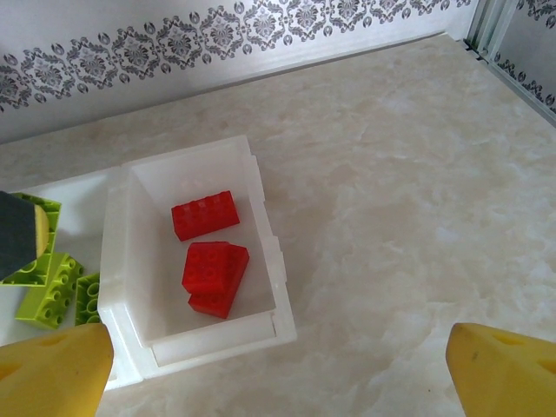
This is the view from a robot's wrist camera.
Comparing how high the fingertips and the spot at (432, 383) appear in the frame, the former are higher.
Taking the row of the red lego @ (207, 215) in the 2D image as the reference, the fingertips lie below it.
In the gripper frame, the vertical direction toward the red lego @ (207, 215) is down.
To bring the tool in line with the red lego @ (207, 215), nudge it left.
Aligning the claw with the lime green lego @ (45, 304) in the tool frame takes 20 cm left and 13 cm down.
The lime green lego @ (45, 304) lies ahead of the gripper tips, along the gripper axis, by 16 cm.
